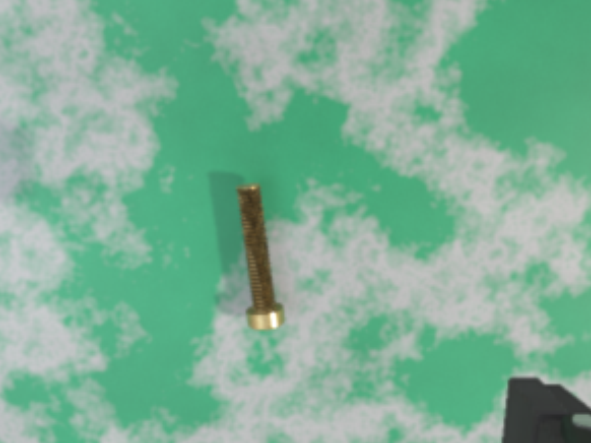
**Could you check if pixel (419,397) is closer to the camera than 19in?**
Yes

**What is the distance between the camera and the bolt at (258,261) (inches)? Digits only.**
9.5

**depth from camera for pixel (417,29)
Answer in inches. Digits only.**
9.3

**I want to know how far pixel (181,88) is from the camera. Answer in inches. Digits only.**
9.4

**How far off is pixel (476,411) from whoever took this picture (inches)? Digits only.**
10.5

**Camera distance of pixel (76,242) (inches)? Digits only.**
9.7

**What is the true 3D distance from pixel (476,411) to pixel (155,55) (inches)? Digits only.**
6.3

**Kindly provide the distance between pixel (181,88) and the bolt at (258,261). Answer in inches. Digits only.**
2.3

